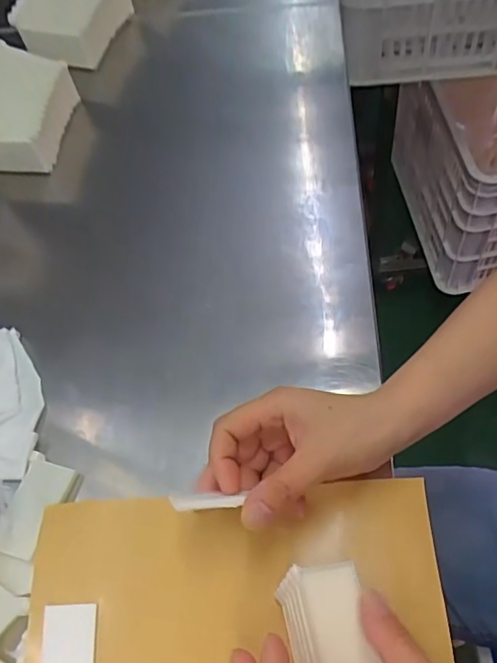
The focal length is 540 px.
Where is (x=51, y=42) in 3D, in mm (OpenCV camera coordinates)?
(-189, -265, 652)

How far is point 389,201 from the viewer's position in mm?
1501

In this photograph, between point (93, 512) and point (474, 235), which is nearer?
point (93, 512)

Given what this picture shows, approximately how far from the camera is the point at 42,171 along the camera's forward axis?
0.597 metres

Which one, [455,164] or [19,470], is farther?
[455,164]

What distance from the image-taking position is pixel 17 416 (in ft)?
1.428

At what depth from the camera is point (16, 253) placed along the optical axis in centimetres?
63.1

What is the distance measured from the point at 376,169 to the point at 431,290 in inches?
14.86

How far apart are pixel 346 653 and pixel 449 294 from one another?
1.009m

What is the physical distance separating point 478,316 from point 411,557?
7.03 inches

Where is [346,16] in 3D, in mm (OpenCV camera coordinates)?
(126, -355, 761)

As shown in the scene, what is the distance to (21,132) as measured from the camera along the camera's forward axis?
575 millimetres

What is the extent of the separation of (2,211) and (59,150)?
0.273 feet

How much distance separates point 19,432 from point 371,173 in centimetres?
123.5

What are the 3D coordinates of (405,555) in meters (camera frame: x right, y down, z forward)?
(0.113, 0.161, 0.349)

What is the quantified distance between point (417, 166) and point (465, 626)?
101.1cm

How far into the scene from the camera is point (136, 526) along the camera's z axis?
0.373 meters

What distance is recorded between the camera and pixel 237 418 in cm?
33.7

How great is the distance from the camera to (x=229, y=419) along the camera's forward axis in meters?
0.337

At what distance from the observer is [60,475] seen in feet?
1.321
